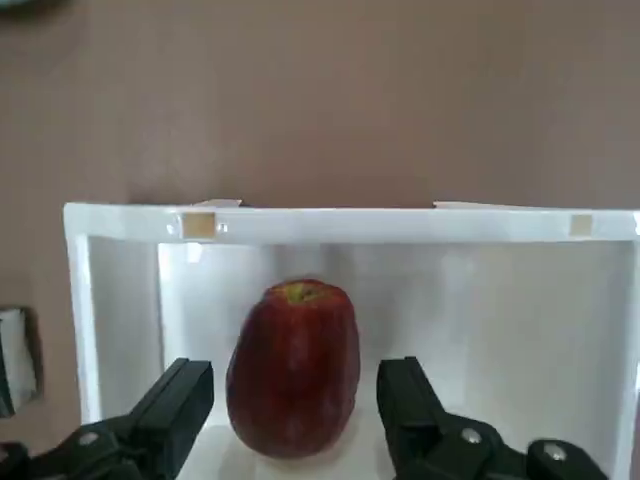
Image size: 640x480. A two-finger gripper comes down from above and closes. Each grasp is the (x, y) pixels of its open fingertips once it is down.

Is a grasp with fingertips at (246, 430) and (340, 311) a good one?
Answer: No

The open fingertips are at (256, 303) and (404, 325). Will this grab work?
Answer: No

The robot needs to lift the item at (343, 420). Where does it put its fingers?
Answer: [[207, 379], [376, 345]]

